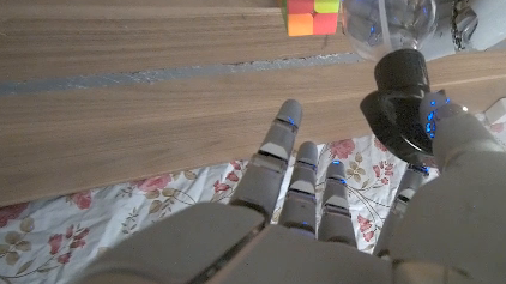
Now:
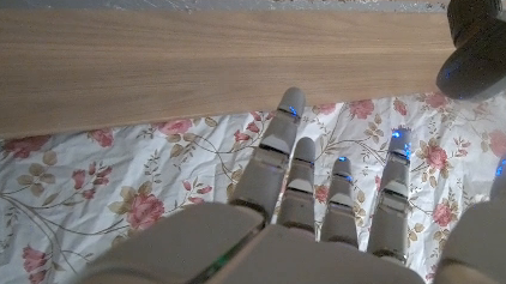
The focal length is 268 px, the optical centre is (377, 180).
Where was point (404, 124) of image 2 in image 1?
[386, 160]
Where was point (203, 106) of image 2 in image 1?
[181, 161]
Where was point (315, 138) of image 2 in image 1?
hidden
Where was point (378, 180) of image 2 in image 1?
[360, 219]
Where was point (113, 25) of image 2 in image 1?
[77, 102]
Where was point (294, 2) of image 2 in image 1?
[254, 64]
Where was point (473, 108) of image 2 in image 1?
hidden
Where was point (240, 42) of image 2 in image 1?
[207, 103]
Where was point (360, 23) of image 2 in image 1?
[324, 75]
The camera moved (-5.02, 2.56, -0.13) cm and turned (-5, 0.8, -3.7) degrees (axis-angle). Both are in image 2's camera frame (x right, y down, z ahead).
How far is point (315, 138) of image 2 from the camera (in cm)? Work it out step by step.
Same point in image 1: hidden, so can't triangulate
Depth by eye ≈ 58.2 cm
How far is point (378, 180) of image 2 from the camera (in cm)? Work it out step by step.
Same point in image 1: (360, 219)
Lens distortion: small
Corrected for the turn = (360, 219) rotated by (5, -0.8, 3.7) degrees = (355, 194)
Shift in x = 355 − 378 = -23 px
Pixels from centre = 355 − 377 = -22 px
Depth = (focal length × move right − pixels from centre × move ahead) / shift = (268 × (-5.02) − (-22) × (-0.13)) / (-23) = (-1345.36 − 2.86) / (-23) = -1348.22 / (-23) = 58.6 cm
